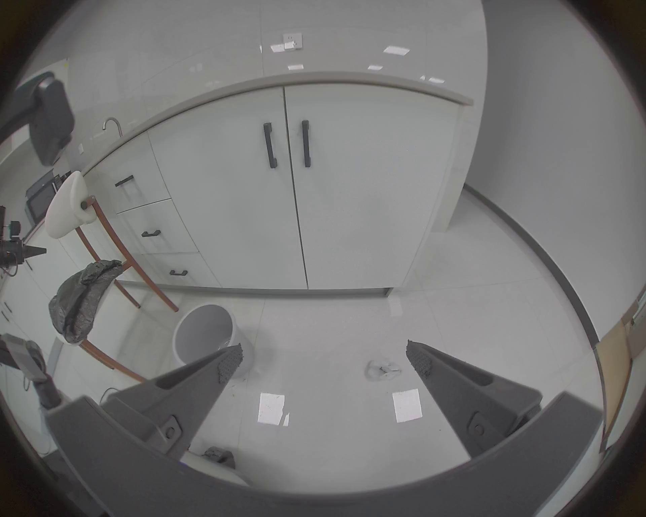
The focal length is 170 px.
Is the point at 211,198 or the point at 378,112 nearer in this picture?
the point at 378,112

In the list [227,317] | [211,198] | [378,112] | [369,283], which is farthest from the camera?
[369,283]

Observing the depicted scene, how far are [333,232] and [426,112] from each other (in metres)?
0.39

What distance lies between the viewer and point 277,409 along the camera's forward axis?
1.561ft

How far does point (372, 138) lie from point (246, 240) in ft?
1.52

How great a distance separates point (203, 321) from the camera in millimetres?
535

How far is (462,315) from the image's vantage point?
70.4cm

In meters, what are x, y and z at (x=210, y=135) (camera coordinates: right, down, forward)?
(-0.268, -0.291, 0.317)

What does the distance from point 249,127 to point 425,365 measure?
476 mm

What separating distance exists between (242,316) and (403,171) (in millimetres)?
836

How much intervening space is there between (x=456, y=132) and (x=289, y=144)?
1.314 ft

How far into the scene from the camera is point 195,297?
0.81 m

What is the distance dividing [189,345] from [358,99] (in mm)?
840

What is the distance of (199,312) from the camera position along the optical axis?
51.2cm

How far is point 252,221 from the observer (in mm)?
492

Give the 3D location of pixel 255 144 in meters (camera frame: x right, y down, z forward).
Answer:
(-0.156, -0.263, 0.344)

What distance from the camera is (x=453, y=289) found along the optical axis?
82.3 centimetres

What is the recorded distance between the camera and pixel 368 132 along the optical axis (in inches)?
12.83

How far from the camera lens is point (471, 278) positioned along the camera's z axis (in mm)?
871

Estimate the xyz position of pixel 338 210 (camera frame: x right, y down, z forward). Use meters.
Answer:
(0.040, -0.133, 0.468)

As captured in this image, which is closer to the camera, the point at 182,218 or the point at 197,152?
the point at 197,152

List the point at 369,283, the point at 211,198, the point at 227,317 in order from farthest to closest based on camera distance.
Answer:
the point at 369,283
the point at 227,317
the point at 211,198
